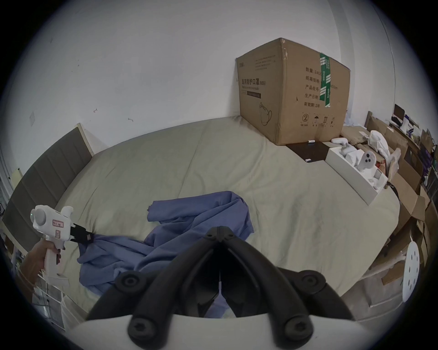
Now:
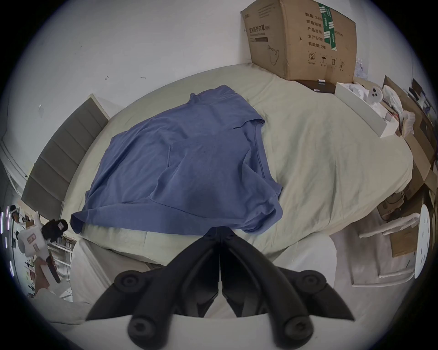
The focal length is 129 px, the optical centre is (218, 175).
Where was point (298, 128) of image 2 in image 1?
[290, 228]
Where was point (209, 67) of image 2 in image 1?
[198, 118]
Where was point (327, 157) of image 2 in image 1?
[314, 259]
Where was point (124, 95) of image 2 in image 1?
[110, 133]
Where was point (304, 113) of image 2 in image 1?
[296, 202]
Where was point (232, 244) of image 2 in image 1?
on the gripper
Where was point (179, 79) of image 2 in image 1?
[166, 128]
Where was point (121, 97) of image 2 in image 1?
[108, 136]
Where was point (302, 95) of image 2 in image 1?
[294, 172]
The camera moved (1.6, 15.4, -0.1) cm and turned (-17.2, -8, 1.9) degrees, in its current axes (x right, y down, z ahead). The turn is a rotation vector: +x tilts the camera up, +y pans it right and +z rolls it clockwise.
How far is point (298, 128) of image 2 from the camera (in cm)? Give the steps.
Same point in image 1: (290, 228)
Lens distortion: too large to triangulate
Estimated depth ~ 26.3 cm
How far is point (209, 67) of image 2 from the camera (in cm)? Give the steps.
Same point in image 1: (198, 118)
Lens distortion: too large to triangulate
Estimated depth ~ 82.9 cm
